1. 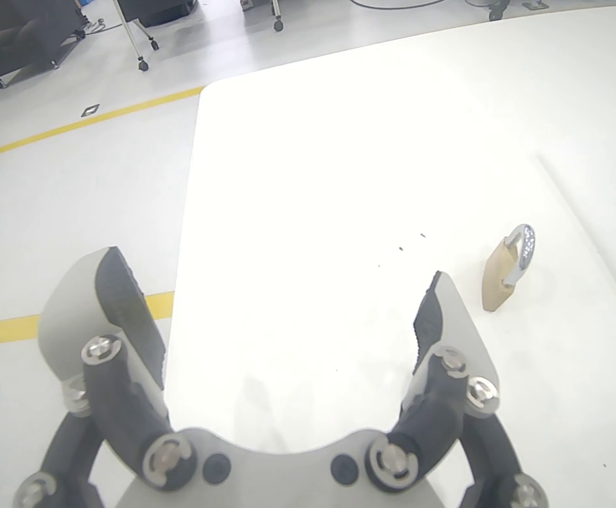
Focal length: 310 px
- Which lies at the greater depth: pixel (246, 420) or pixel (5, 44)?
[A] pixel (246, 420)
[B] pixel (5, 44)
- [B] pixel (5, 44)
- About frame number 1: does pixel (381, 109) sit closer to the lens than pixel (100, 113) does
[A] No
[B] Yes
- [B] Yes
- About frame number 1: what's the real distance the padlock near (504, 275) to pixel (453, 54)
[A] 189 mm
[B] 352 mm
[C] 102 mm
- [B] 352 mm
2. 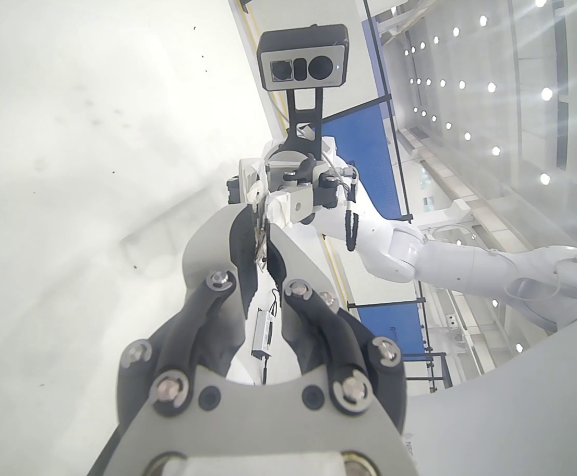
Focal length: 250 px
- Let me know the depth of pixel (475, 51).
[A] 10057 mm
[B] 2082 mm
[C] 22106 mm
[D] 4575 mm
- [D] 4575 mm
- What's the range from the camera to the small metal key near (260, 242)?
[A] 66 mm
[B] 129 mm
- [B] 129 mm
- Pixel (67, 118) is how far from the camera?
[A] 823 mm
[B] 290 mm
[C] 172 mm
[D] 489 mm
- [C] 172 mm
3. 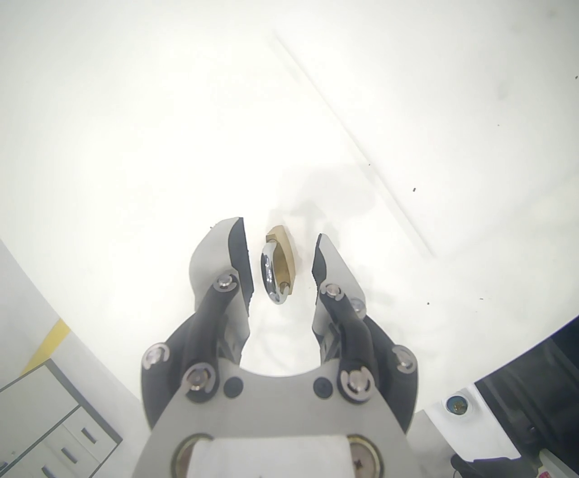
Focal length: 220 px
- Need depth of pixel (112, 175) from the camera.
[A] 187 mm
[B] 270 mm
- [A] 187 mm
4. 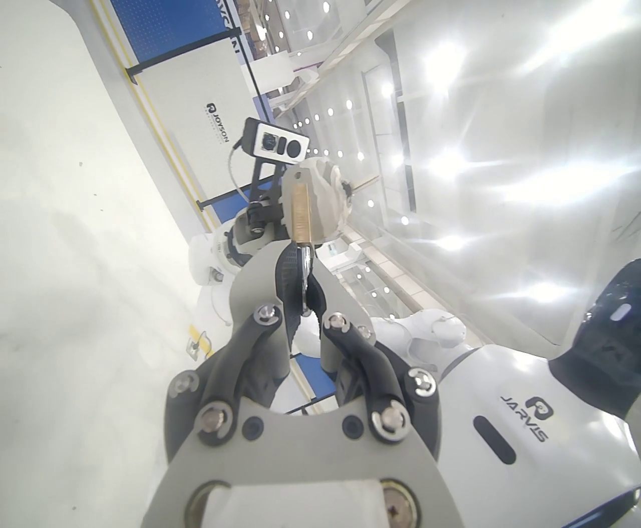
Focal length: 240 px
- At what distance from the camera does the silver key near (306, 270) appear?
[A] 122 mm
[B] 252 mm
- [A] 122 mm
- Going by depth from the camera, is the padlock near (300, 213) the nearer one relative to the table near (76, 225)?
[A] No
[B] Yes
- [B] Yes
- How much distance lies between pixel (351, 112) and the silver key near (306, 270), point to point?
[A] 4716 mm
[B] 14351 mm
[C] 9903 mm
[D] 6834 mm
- [D] 6834 mm
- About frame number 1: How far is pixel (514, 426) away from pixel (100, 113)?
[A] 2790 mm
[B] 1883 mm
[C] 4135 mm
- [A] 2790 mm
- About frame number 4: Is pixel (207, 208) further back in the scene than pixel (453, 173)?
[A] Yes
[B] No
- [B] No
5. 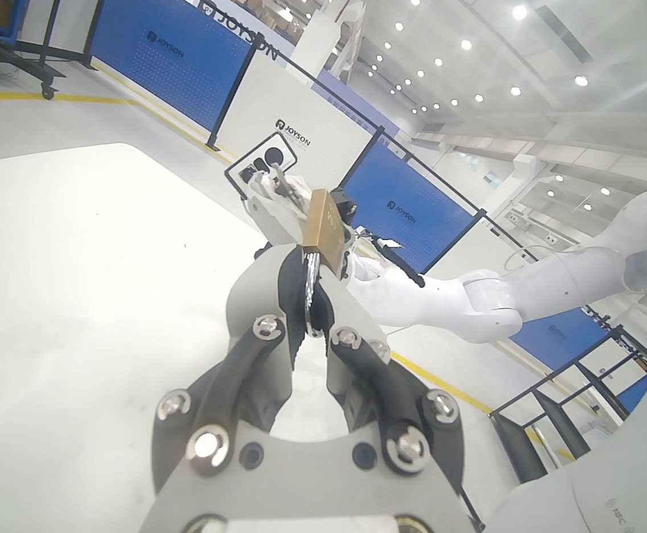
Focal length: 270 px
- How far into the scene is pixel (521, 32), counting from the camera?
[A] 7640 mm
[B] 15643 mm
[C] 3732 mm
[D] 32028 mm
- [C] 3732 mm
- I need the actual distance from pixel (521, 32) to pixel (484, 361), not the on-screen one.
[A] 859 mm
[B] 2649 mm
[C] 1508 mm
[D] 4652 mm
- [D] 4652 mm
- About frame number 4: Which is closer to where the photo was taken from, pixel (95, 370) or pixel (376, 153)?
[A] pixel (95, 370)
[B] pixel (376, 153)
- [A] pixel (95, 370)
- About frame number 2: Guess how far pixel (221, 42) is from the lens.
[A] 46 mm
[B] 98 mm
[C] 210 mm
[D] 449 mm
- [D] 449 mm
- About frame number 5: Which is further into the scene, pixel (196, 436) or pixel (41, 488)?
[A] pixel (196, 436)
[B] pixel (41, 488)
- [B] pixel (41, 488)
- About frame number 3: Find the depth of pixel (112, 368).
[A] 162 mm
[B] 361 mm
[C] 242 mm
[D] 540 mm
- [C] 242 mm
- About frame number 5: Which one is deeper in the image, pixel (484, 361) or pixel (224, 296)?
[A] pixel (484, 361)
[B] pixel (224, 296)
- [A] pixel (484, 361)
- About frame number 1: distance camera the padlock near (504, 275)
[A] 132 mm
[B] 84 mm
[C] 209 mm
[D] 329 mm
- [C] 209 mm
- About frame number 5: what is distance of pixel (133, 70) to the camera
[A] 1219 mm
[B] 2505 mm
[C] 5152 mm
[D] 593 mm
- [B] 2505 mm
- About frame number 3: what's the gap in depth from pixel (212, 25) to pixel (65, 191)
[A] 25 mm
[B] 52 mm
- [B] 52 mm
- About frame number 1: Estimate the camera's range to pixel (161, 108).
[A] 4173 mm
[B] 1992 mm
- [B] 1992 mm
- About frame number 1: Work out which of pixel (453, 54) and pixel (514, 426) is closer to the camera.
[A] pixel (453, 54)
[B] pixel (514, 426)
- [B] pixel (514, 426)
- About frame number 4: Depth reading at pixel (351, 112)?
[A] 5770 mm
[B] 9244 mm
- [A] 5770 mm
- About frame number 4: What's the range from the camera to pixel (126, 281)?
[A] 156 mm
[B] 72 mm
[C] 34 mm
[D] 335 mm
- [D] 335 mm
